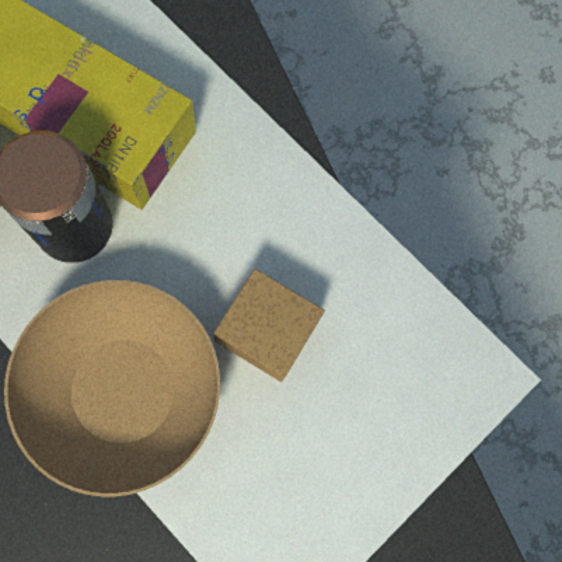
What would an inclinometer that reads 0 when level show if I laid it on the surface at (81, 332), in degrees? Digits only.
44

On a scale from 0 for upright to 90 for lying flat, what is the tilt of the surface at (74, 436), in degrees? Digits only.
49

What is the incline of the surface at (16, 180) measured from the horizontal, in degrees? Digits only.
0

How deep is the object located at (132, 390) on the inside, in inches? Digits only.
2.0

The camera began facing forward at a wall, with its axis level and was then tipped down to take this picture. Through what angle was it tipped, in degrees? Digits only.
76

